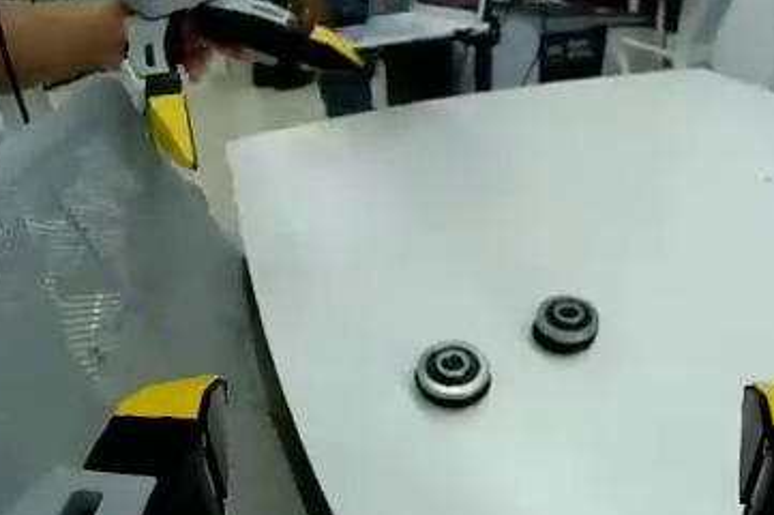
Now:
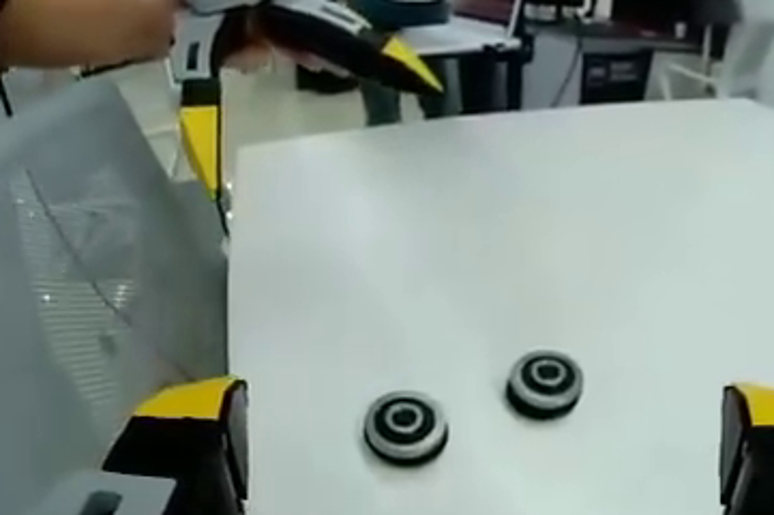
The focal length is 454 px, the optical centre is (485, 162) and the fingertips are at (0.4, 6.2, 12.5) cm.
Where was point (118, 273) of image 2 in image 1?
[146, 269]
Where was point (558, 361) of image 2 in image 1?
[576, 303]
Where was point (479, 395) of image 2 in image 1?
[509, 338]
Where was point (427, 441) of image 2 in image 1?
[474, 383]
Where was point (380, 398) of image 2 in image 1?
[428, 348]
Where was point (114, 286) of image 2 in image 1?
[143, 282]
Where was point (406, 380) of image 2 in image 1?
[444, 333]
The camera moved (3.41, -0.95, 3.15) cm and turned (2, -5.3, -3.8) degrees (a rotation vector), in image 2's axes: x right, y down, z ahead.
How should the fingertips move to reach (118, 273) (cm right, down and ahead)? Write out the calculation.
Same point in image 1: (146, 269)
Lens distortion: too large to triangulate
Estimated depth ≈ 21.1 cm
Right of the camera ≈ -23.2 cm
Down from the camera ≈ 7.0 cm
From the fingertips = (right, down, depth) − fingertips = (-23.2, 7.0, 21.1) − (0.4, 6.2, 12.5) = (-23.6, 0.8, 8.6) cm
Between the fingers? no
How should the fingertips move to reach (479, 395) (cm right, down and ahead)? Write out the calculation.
Same point in image 1: (509, 338)
Lens distortion: significant, but it mostly cancels in the depth
Without the rotation = (509, 338) rotated by (-2, 5.3, 3.8) degrees = (539, 361)
Parallax in x = 539 − 479 = 60 px
Pixels from centre = 539 − 485 = 54 px
Depth = (focal length × move right − pixels from centre × move ahead) ÷ parallax = (454 × 3.41 − 54 × 3.15) ÷ 60 = (1548.14 − 170.1) ÷ 60 = 1378.04 ÷ 60 = 23.0 cm
Right of the camera ≈ -0.4 cm
Down from the camera ≈ 13.0 cm
From the fingertips = (right, down, depth) − fingertips = (-0.4, 13.0, 23.0) − (0.4, 6.2, 12.5) = (-0.8, 6.8, 10.5) cm
Between the fingers? no
